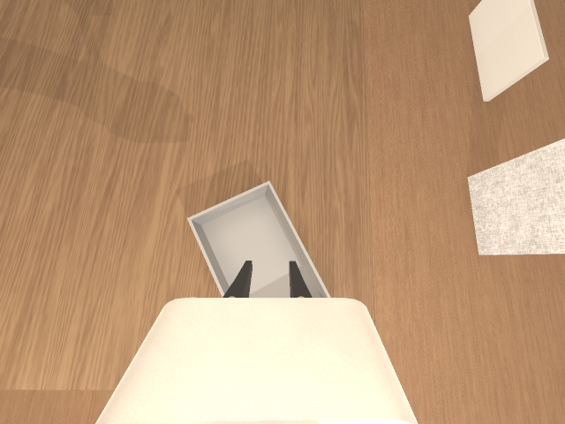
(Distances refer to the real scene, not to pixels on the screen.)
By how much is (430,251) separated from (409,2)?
6.438 ft

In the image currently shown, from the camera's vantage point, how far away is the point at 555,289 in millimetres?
1312

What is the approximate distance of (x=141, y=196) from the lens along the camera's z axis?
1.260ft

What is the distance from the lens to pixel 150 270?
360 mm

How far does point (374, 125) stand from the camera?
4.749ft

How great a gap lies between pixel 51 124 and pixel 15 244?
220 millimetres

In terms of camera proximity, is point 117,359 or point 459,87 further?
point 459,87

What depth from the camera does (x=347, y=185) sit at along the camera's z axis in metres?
0.423

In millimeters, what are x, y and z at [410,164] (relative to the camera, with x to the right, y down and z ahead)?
(833, -309, 1408)

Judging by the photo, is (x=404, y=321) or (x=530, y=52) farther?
(x=530, y=52)

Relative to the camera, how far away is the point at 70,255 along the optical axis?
1.161 ft

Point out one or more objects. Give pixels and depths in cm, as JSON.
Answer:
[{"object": "bin", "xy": [255, 240], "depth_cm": 38.2}]

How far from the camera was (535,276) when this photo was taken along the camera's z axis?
4.328 ft

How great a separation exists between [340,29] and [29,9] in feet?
2.169

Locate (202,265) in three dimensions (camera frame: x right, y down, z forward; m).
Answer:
(-0.137, 0.091, 0.369)

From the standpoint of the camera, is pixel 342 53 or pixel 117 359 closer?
pixel 117 359

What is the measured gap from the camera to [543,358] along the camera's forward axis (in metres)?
1.218

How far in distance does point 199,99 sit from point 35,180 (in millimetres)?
318
